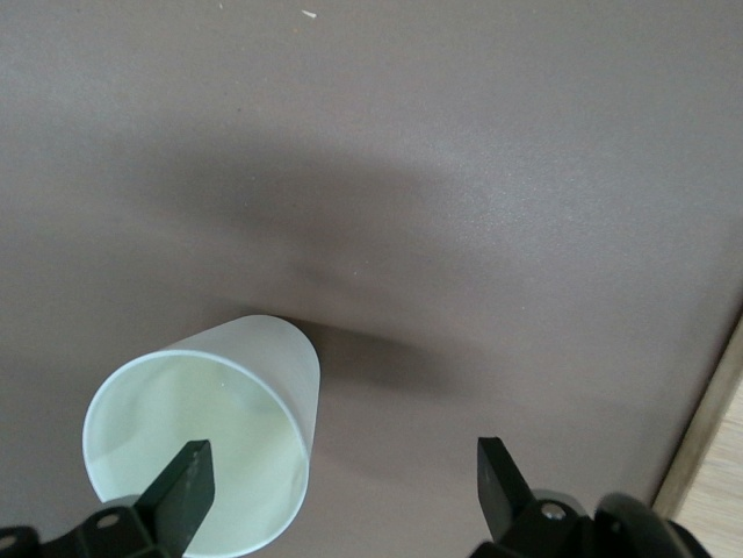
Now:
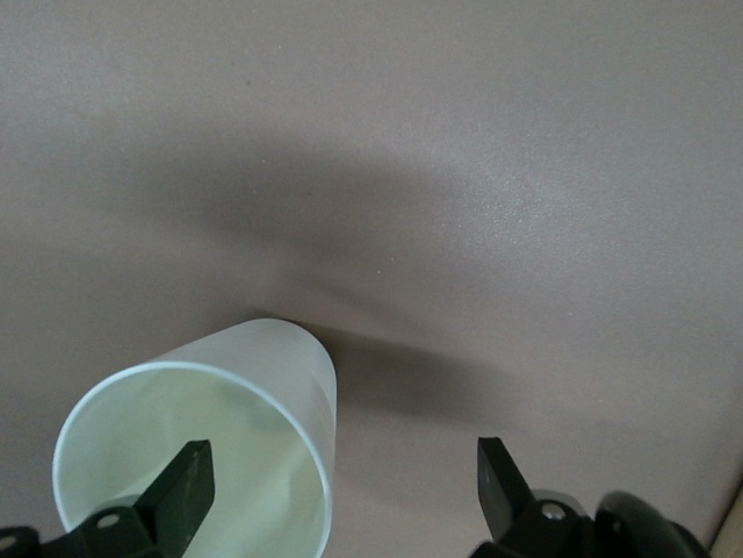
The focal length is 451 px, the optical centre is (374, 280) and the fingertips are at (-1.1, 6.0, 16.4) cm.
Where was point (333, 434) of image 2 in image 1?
[314, 417]
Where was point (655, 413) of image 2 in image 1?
[608, 385]
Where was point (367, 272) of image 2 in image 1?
[356, 262]
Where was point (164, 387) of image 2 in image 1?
[174, 372]
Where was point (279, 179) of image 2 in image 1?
[273, 178]
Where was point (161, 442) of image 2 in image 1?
[171, 421]
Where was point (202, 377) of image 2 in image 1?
[207, 364]
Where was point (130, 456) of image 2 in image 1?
[145, 434]
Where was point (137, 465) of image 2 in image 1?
[151, 442]
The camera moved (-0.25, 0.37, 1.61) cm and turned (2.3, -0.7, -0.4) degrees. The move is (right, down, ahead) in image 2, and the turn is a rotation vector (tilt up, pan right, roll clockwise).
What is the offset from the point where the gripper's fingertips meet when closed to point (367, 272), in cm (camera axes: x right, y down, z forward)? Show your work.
Same point in image 1: (356, 262)
Lens distortion: small
With the camera's turn undone = (356, 262) rotated by (-2.3, 0.7, 0.4) degrees = (362, 280)
Shift in y = 280 - 272 = 8 px, too small to triangulate
Depth ≈ 18.5 cm
Right of the camera = (x - centre x) × depth / focal length = (367 - 374) × 18.5 / 451 = -0.3 cm
Down from the camera = (y - centre y) × depth / focal length = (272 - 280) × 18.5 / 451 = -0.3 cm
Offset = (right, down, depth) - fingertips = (-0.3, -0.3, 18.5) - (-1.1, 6.0, 16.4) = (0.8, -6.3, 2.1) cm
If I closed now, would that point be between the fingertips? no
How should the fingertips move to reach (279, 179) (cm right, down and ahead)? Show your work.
Same point in image 1: (273, 178)
Lens distortion: small
With the camera's turn undone = (273, 178) rotated by (-2.3, 0.7, 0.4) degrees = (280, 196)
Shift in y = 196 - 179 = 17 px
Pixels from centre = 196 - 280 = -84 px
Depth = (focal length × move down - pixels from centre × move ahead) / shift = (451 × 0.37 - (-84) × 1.61) / 17 = (166.87 - (-135.24)) / 17 = 302.11 / 17 = 17.8 cm
Right of the camera = (x - centre x) × depth / focal length = (279 - 374) × 17.8 / 451 = -3.7 cm
Down from the camera = (y - centre y) × depth / focal length = (179 - 280) × 17.8 / 451 = -4.0 cm
Offset = (right, down, depth) - fingertips = (-3.7, -4.0, 17.8) - (-1.1, 6.0, 16.4) = (-2.6, -10.0, 1.4) cm
If I closed now, would that point be between the fingertips? no
